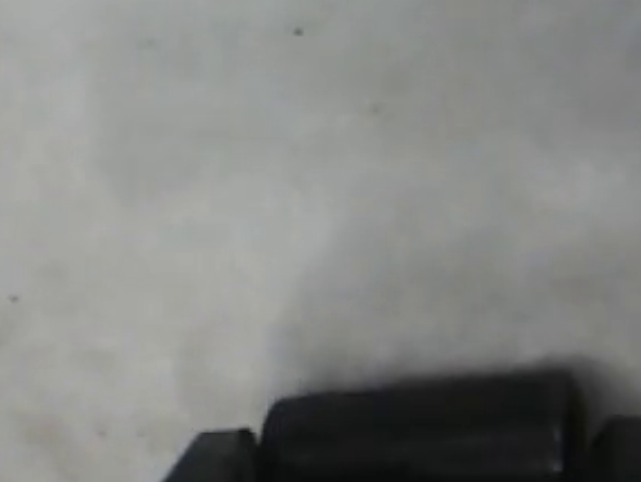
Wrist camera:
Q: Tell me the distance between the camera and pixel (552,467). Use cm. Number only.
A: 11.1
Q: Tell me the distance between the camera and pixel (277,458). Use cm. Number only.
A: 12.0
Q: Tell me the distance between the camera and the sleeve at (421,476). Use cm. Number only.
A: 11.5
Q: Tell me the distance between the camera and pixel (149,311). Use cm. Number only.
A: 12.9
